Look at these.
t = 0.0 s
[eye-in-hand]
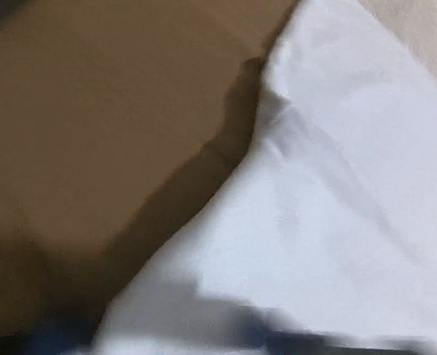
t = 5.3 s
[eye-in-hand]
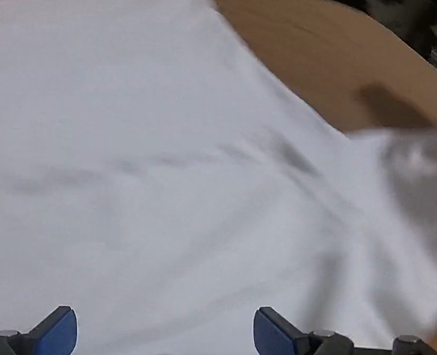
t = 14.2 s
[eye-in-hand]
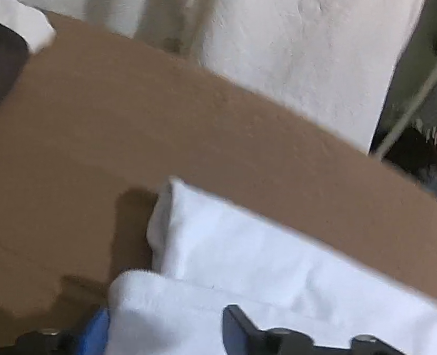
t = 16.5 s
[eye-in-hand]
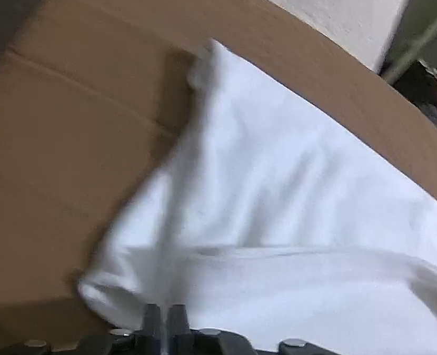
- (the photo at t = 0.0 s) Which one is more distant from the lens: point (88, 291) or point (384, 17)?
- Point (384, 17) is the more distant one.
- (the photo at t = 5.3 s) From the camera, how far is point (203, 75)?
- Depth: 399 mm.
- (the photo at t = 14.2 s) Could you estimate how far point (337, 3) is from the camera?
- The depth is 703 mm.
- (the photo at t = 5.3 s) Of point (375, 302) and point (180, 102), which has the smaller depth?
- Point (375, 302) is nearer the lens.
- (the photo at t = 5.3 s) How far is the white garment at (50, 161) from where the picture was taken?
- Close to 271 mm.
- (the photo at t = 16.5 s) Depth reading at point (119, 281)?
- Point (119, 281) sits about 191 mm away.
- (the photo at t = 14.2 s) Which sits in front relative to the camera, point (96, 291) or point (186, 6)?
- It looks like point (96, 291) is nearer.
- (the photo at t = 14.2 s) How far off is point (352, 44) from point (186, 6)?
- Around 335 mm, point to point.
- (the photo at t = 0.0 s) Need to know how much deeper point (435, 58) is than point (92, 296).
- 553 mm behind.
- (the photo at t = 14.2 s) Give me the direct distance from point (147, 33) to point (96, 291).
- Straight line: 616 mm.
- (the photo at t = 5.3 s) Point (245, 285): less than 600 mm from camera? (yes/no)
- Yes.
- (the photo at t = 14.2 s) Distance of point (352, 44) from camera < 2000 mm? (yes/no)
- Yes.
